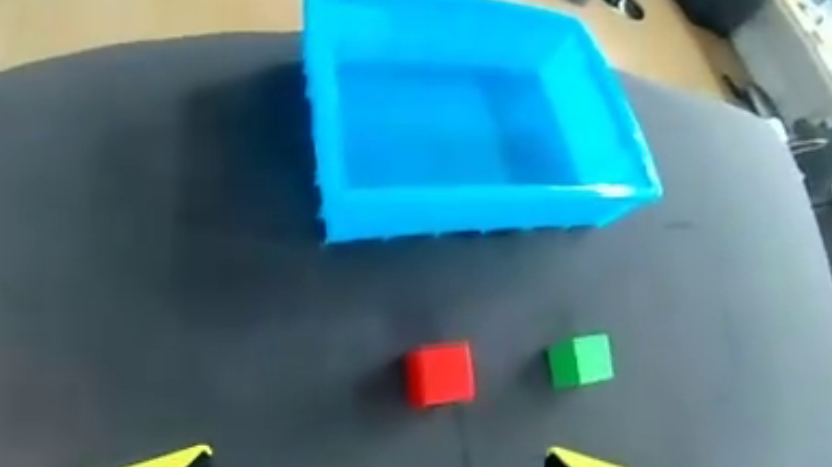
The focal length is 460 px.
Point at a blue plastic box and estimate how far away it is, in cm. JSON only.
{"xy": [470, 115], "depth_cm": 32.6}
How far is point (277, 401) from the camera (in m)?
0.247
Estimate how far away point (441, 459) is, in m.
0.255
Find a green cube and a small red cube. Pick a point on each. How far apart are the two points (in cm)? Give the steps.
Green cube: at (580, 359), depth ≈ 26.1 cm
Small red cube: at (439, 377), depth ≈ 24.0 cm
Gap across the image ≈ 9.3 cm
Depth gap = 26.1 − 24.0 = 2.1 cm
Straight-line distance = √(gap across the image² + depth gap²) = √(9.3² + 2.1²) = 9.5 cm
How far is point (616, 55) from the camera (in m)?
1.535
